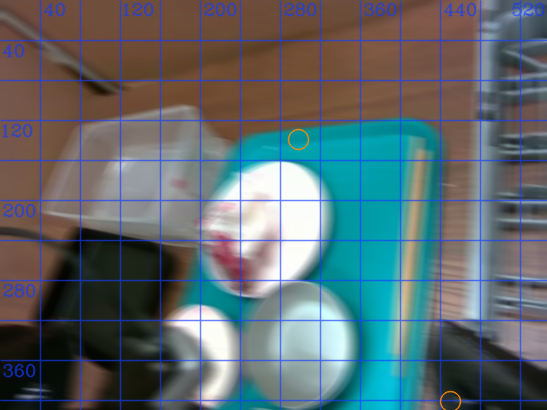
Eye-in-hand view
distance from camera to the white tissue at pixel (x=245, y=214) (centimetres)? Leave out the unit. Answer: 47.9
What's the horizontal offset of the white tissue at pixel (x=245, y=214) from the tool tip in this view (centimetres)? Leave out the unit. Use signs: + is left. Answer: +0.9
